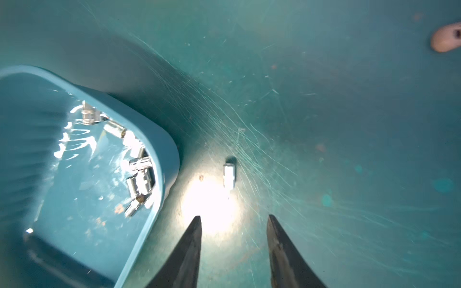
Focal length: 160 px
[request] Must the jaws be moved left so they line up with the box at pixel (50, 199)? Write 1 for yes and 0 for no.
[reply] 1
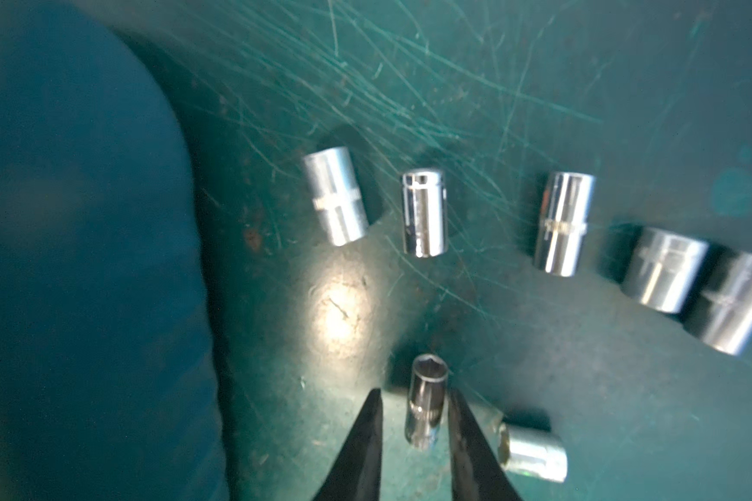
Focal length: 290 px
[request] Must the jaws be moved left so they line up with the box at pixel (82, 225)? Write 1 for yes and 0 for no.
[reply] 1
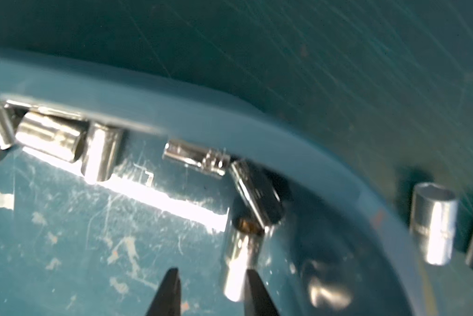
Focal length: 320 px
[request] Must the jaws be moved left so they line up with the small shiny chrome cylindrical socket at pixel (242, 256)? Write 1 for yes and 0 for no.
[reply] 0
